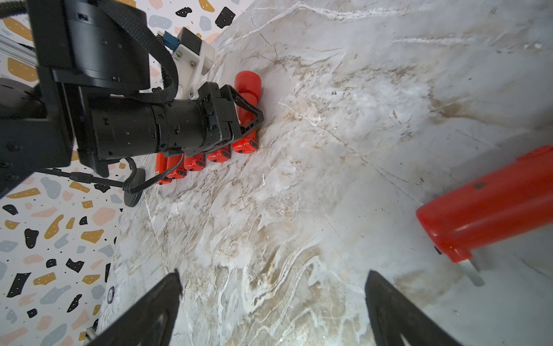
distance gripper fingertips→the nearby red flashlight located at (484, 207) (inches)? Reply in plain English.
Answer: Measured at the fingertips, my distance to the nearby red flashlight located at (484, 207) is 5.4 inches.
